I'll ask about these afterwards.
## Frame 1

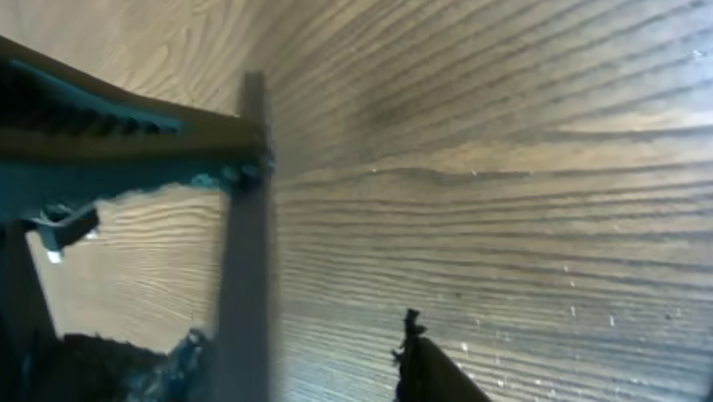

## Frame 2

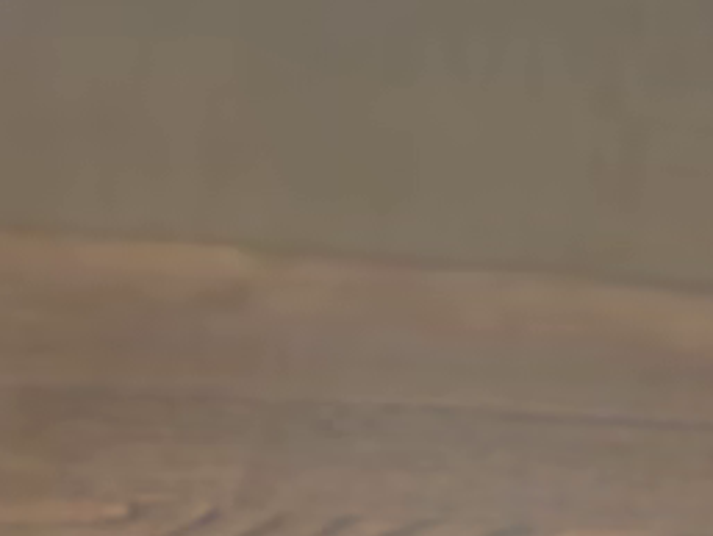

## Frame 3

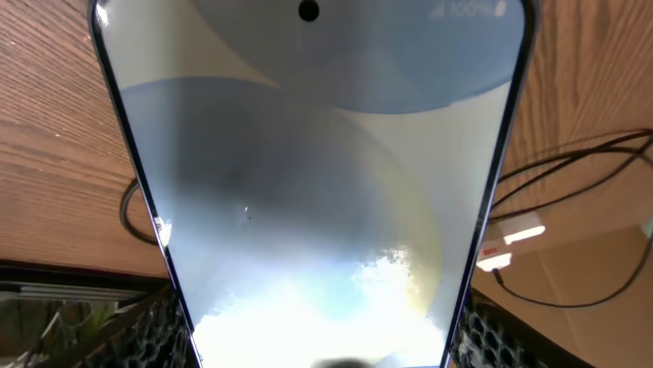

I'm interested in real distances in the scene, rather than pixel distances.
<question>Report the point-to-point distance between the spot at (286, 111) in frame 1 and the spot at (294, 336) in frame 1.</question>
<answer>136 millimeters</answer>
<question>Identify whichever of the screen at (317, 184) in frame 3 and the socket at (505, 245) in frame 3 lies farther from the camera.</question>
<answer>the socket</answer>
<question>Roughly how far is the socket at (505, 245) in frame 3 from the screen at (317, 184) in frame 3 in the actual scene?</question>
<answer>484 millimeters</answer>
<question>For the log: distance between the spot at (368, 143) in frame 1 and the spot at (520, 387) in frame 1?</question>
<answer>123 millimeters</answer>
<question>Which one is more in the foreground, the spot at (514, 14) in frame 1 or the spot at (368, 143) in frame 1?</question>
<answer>the spot at (514, 14) in frame 1</answer>
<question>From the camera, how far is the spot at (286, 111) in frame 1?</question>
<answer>295 millimeters</answer>
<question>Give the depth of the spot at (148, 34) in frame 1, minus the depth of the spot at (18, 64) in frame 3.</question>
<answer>277 millimeters</answer>
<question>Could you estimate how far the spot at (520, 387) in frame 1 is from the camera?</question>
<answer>215 millimeters</answer>
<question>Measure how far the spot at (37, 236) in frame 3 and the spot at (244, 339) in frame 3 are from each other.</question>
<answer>283 millimeters</answer>
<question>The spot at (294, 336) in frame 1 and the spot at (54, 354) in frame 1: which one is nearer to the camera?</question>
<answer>the spot at (54, 354) in frame 1</answer>
